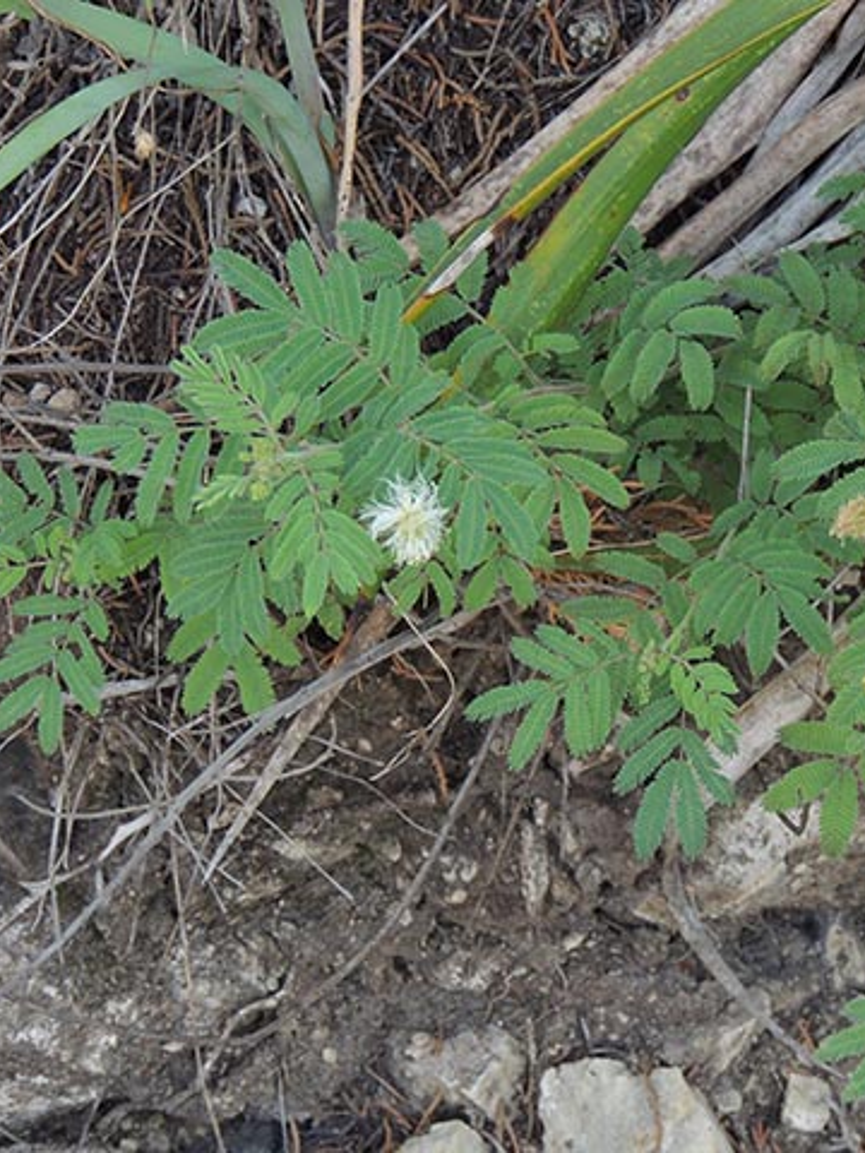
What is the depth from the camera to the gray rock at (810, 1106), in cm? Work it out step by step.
Edge pixels: (806, 1073), (806, 1134)
Actual size across the line of sight ≈ 8.2 cm
Size in pixels = 1134 − 1073 = 61 px
Focal length ≈ 1660 px
Depth = focal length × actual size ÷ size in pixels = 1660 × 8.2 ÷ 61 = 223.1 cm
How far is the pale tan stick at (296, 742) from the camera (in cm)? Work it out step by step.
Edge pixels: (392, 608), (203, 868)
Actual size across the line of sight ≈ 41.4 cm
Size in pixels = √((392 − 203)² + (868 − 608)²) = 321 px
Depth = focal length × actual size ÷ size in pixels = 1660 × 41.4 ÷ 321 = 214.1 cm
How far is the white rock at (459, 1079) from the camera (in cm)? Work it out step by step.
Edge pixels: (390, 1067), (527, 1067)
Actual size across the line of sight ≈ 18.6 cm
Size in pixels = 527 − 390 = 137 px
Depth = focal length × actual size ÷ size in pixels = 1660 × 18.6 ÷ 137 = 225.4 cm
